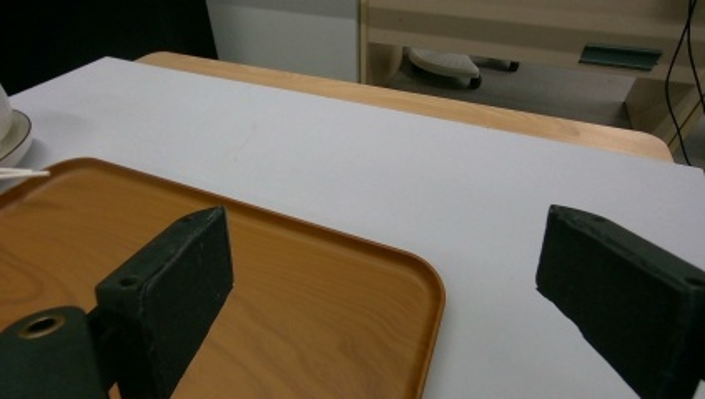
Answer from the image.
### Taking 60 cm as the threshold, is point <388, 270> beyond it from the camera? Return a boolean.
false

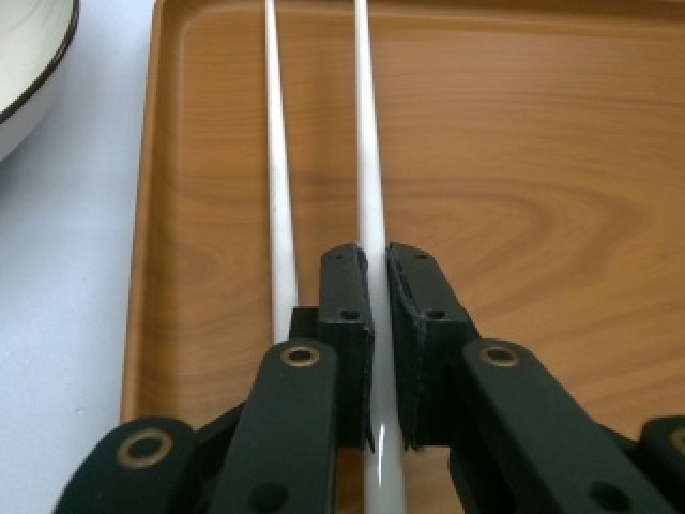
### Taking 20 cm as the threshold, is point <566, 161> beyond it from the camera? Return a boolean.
false

